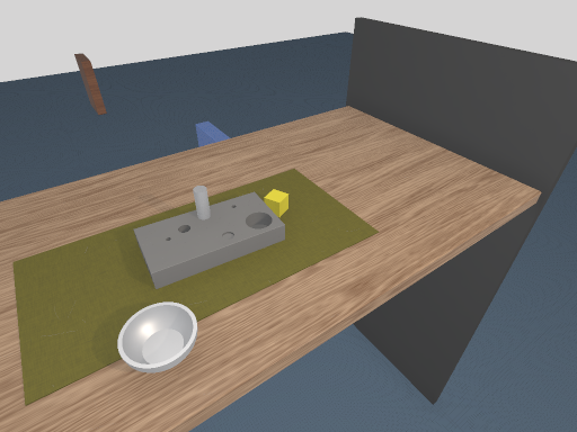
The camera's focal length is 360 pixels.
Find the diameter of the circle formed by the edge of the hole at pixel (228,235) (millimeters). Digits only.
18

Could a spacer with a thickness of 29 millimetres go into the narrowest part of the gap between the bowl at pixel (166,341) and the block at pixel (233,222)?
Yes.

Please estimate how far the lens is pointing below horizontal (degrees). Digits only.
38

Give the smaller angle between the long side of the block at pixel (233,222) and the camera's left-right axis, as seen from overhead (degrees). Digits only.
31

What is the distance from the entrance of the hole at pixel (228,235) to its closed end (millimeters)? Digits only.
3

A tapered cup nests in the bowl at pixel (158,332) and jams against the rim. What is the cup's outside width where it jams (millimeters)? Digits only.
75

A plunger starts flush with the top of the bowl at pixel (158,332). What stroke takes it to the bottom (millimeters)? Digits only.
27

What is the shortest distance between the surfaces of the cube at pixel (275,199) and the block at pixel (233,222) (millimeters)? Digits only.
6

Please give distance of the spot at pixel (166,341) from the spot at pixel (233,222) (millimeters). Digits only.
198

